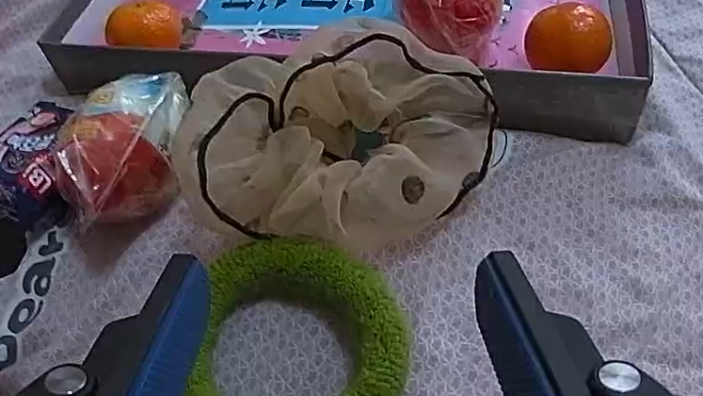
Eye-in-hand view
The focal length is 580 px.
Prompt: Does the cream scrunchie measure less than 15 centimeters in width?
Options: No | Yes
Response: Yes

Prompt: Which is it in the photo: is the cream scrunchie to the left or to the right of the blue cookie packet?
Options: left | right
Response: right

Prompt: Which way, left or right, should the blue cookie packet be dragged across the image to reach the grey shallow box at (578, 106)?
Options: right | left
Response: right

